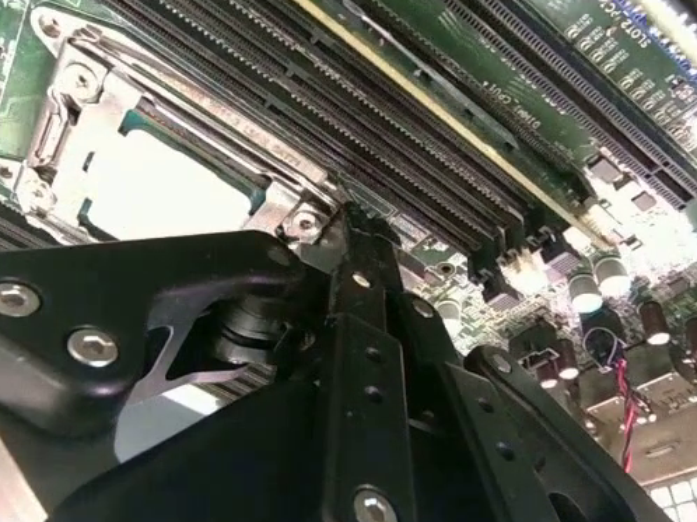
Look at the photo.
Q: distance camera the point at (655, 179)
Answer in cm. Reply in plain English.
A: Depth: 13.1cm.
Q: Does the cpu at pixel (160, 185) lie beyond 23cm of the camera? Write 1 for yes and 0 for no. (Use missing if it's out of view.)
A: 0
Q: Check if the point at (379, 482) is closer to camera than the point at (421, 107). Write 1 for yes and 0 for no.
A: 1
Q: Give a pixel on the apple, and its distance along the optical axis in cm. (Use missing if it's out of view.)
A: missing
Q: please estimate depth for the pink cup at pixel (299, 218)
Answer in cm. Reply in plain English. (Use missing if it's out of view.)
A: missing
